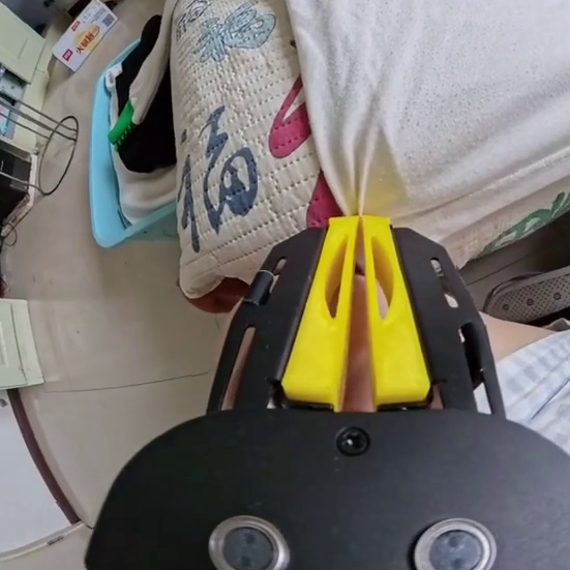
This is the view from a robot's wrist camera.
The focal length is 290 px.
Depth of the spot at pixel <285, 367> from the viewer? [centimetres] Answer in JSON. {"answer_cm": 7.5}
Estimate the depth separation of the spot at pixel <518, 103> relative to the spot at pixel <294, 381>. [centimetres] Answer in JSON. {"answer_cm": 5.3}
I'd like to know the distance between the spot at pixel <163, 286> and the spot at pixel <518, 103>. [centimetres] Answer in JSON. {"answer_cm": 96.8}
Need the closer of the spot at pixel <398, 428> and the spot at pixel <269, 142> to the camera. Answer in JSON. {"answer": "spot at pixel <398, 428>"}
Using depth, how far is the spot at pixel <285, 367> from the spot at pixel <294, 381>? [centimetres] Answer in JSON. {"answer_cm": 0.5}
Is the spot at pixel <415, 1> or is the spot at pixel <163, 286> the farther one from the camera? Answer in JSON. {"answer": "spot at pixel <163, 286>"}
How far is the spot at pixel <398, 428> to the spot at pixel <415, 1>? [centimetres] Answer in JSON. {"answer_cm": 27.8}
